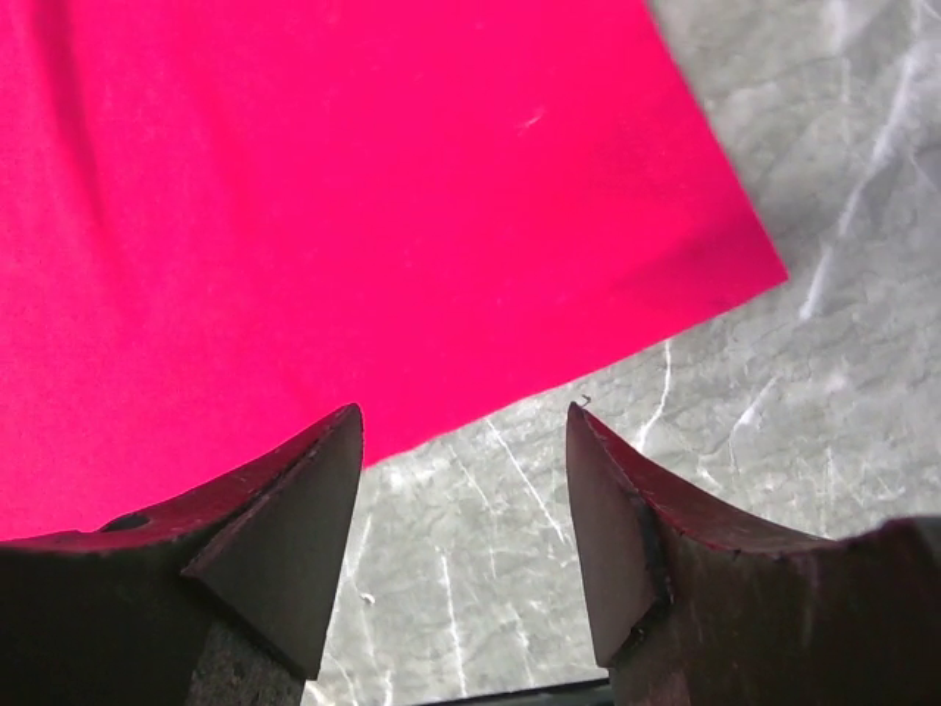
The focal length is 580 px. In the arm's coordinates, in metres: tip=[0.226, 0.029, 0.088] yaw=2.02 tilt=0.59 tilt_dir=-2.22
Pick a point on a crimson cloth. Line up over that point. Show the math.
Crimson cloth: at (283, 212)
Where the gripper would land: (531, 327)
Offset right in the image ≈ -0.102 m
Offset up in the image ≈ 0.040 m
Image right, in the arm's axes = (cos(yaw), sin(yaw)) = (cos(2.02), sin(2.02)) = (-0.434, 0.901)
Image up, in the arm's axes = (-sin(yaw), cos(yaw)) = (-0.901, -0.434)
Move = offset right × image right + offset up × image up = -0.102 × (-0.434, 0.901) + 0.040 × (-0.901, -0.434) = (0.008, -0.109) m
New position = tip + move = (0.226, 0.029) + (0.008, -0.109) = (0.234, -0.080) m
Length of the move = √(0.008² + (-0.109)²) = 0.109 m
Lined up to begin with (within 0.02 m)? 0.109 ≥ 0.02, so no
